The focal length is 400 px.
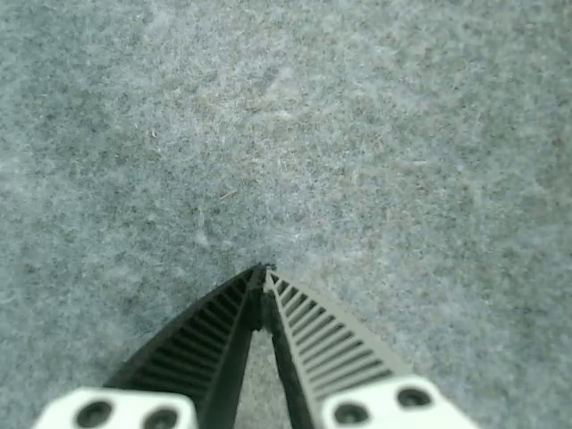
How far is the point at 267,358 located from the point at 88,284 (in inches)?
2.54

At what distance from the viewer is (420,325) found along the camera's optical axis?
0.13 m

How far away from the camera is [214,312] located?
105 mm

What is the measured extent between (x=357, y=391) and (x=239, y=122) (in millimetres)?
99

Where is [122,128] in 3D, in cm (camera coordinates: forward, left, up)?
(14.2, 5.7, 3.0)

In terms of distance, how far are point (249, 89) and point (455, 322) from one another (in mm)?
105

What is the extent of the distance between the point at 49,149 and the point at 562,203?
0.18 meters

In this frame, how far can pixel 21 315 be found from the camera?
0.14m

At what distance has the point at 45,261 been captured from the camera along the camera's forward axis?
137 millimetres

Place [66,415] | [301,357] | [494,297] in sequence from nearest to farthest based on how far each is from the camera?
[66,415]
[301,357]
[494,297]

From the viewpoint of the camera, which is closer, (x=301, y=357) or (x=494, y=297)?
(x=301, y=357)

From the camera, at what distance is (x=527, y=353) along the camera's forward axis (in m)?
0.13

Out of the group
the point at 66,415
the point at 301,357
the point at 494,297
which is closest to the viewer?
the point at 66,415

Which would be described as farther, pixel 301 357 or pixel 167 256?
pixel 167 256

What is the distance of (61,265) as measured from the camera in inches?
5.37

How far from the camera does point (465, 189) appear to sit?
13.8 cm

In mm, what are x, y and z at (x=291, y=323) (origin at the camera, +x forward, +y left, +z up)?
(97, -1, -27)

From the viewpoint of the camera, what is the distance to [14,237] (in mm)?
138

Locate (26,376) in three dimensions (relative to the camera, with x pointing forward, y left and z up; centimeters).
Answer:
(13.2, 8.5, -5.4)

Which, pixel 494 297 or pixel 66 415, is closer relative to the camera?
pixel 66 415

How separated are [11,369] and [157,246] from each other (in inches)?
2.45

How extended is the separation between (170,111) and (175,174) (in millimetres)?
23

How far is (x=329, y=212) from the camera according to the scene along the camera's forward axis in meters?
0.14
